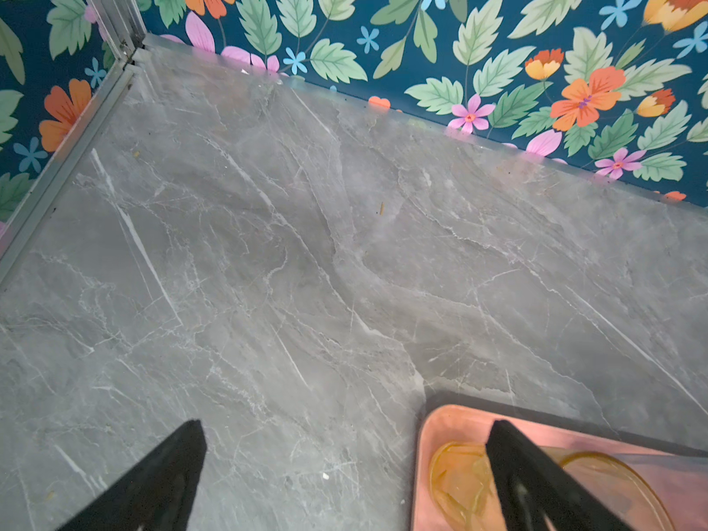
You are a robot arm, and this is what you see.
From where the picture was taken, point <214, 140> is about 34.5 cm away.
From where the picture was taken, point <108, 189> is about 29.9 cm away.
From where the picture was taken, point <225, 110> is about 36.2 cm away.
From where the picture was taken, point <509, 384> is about 31.2 cm away.
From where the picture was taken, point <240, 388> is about 26.1 cm away.
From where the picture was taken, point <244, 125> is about 36.0 cm away.
